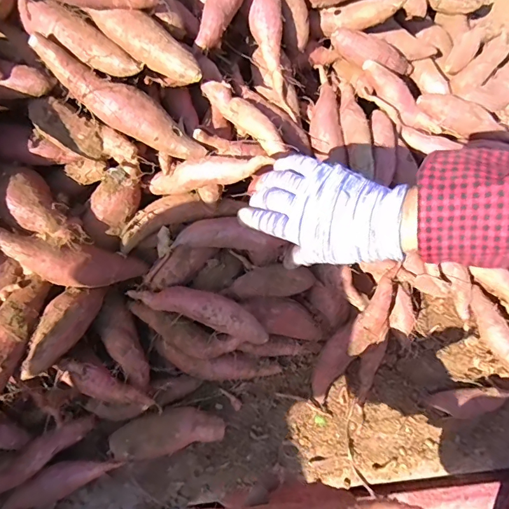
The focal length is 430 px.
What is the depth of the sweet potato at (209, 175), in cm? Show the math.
Edge pixels: (150, 183), (274, 160)
Actual span ≈ 15.0 cm
Apparent span = √((274 − 150)² + (183 − 160)²) = 126 px
Depth = focal length × actual span / apparent span = 430 × 15.0 / 126 = 51.2 cm
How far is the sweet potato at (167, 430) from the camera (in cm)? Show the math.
Edge pixels: (110, 450), (222, 418)
Actual span ≈ 15.1 cm
Apparent span = √((222 − 110)² + (450 − 418)²) = 116 px
Depth = focal length × actual span / apparent span = 430 × 15.1 / 116 = 56.0 cm
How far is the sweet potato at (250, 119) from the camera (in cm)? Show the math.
Edge pixels: (204, 82), (287, 153)
Actual span ≈ 13.3 cm
Apparent span = √((287 − 204)² + (153 − 82)²) = 109 px
Depth = focal length × actual span / apparent span = 430 × 13.3 / 109 = 52.5 cm
